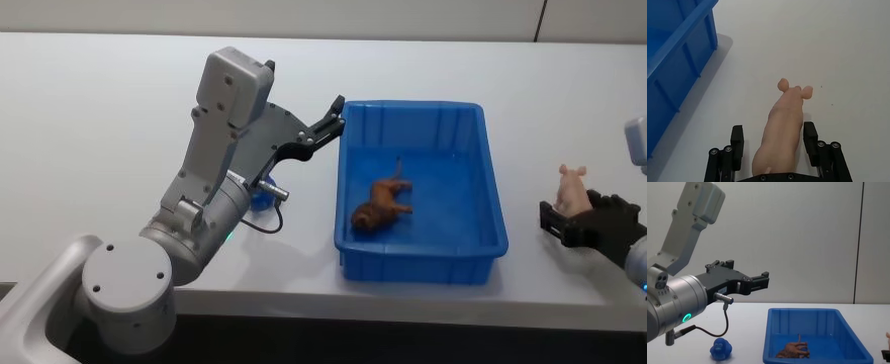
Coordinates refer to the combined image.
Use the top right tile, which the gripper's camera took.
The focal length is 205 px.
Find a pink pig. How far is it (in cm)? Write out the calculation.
Position in the image: (786, 110)
Edges: (766, 126), (799, 136)
Size in the image = sqrt((799 - 766)**2 + (136 - 126)**2) = 34 px
Real size ~ 2.6 cm
Distance = focal length * real size / size in the image = 205 * 2.6 / 34 = 15.7 cm
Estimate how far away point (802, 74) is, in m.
0.25
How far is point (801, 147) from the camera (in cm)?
19.1
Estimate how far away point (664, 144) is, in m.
0.19
